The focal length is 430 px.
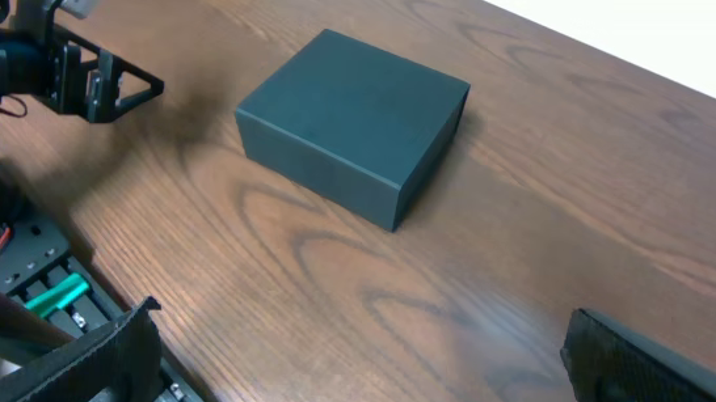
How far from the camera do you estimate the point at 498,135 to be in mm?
557

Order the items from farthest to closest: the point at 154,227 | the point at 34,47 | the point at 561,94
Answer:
1. the point at 561,94
2. the point at 154,227
3. the point at 34,47

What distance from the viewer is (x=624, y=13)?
0.637 metres

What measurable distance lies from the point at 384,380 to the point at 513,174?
0.290m

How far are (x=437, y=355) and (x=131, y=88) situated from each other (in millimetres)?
521

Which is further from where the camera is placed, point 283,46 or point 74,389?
point 283,46

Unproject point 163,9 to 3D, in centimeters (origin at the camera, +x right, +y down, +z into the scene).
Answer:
(-32.4, -31.8, 69.4)

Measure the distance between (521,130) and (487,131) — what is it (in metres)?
0.047

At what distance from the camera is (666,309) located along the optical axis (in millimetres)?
425

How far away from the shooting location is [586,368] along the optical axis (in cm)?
8.7

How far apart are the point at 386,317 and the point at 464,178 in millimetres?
200

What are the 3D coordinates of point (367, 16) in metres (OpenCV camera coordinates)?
(0.017, -0.311, 0.704)

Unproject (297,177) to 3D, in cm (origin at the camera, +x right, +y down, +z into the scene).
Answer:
(-6.9, -2.7, 48.4)

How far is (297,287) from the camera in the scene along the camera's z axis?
42.5 centimetres

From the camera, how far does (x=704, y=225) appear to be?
486mm

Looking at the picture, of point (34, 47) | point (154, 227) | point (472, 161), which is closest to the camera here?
point (34, 47)

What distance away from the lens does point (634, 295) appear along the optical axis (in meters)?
0.433

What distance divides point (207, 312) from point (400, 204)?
8.40 inches

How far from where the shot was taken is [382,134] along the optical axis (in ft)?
1.427

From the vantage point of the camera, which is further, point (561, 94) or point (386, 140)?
point (561, 94)

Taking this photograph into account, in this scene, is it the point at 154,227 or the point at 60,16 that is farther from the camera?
the point at 60,16

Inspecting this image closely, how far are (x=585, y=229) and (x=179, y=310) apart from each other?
0.438m

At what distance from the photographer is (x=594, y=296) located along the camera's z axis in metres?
0.430
